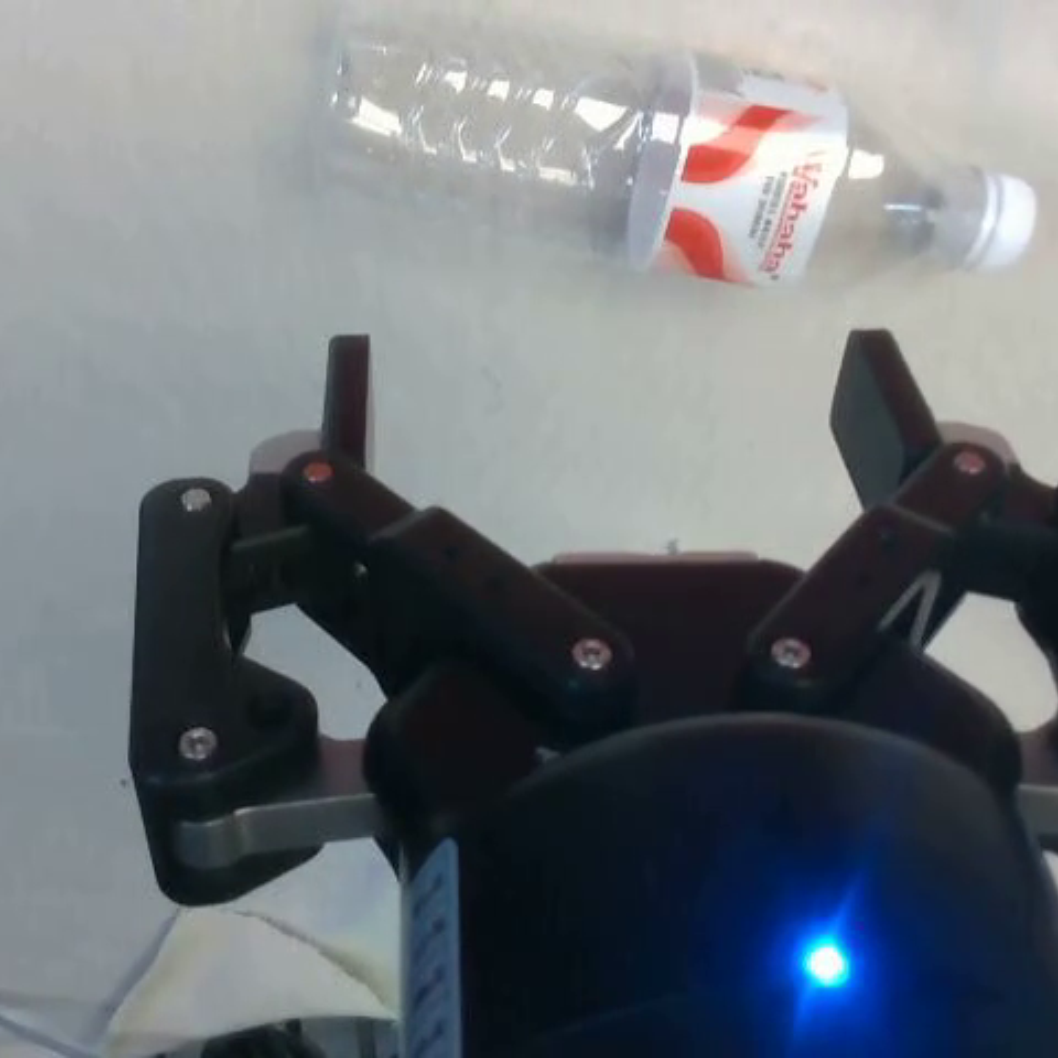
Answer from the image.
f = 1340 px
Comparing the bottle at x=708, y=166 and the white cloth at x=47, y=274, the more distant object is the white cloth.
